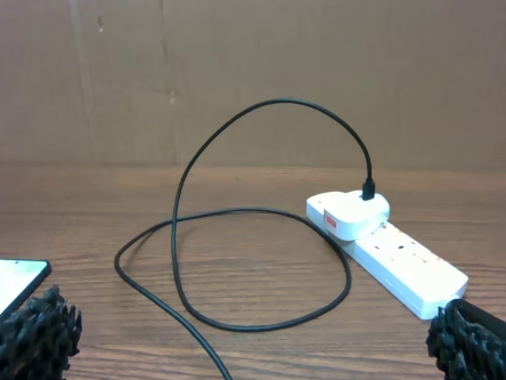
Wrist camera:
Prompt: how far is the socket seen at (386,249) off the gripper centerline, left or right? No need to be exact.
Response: Just about 12 cm right.

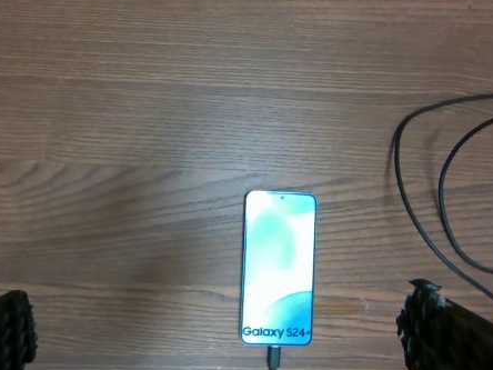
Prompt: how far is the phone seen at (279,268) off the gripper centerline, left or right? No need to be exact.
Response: Just about 7 cm right.

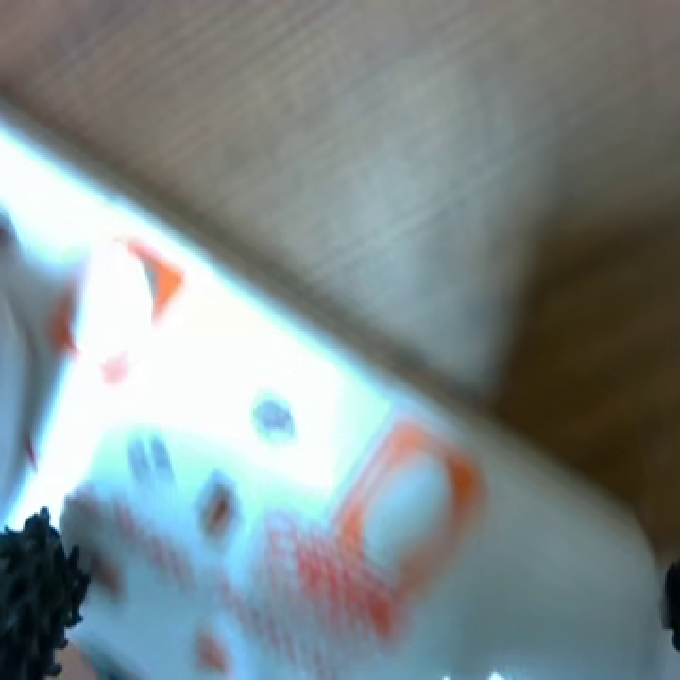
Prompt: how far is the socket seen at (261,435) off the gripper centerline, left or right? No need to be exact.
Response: Just about 2 cm left.

